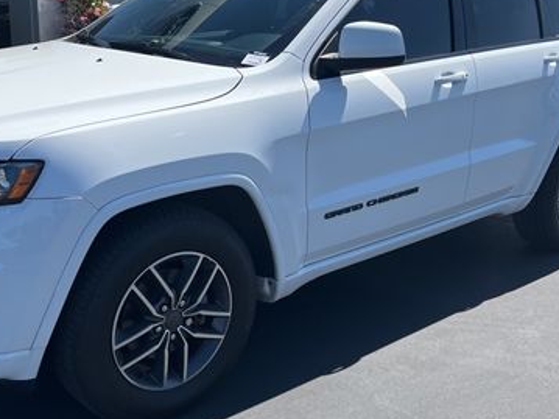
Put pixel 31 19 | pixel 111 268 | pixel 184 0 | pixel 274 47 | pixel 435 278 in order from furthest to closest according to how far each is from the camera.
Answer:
pixel 31 19
pixel 435 278
pixel 184 0
pixel 274 47
pixel 111 268

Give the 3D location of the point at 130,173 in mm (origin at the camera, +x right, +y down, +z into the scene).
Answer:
(-524, -126, 2791)

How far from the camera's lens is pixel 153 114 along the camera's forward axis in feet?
9.53

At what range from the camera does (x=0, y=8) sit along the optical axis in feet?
53.6

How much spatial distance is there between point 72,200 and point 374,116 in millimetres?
1521

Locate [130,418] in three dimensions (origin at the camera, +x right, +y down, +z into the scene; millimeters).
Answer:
(-571, 794, 3111)

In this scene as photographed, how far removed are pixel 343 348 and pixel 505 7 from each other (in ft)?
7.17

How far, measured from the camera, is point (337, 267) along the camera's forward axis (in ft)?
12.2

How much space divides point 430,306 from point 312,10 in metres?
1.81

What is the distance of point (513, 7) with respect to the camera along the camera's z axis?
4.62 metres

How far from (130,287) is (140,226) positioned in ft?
0.73

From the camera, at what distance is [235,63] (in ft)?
11.0

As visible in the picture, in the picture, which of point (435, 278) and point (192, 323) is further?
point (435, 278)

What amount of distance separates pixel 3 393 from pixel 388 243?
1.88m

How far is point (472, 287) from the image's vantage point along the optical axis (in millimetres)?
4715

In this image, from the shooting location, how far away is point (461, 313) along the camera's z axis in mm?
4339

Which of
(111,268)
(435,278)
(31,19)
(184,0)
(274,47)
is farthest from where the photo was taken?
(31,19)

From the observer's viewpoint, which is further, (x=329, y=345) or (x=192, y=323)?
(x=329, y=345)

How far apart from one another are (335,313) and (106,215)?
1.89m

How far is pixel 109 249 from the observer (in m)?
2.86

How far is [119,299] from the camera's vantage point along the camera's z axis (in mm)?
2892

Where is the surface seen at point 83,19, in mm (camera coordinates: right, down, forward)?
(-2806, -2713, 11224)

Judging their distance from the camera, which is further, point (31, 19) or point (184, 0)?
point (31, 19)
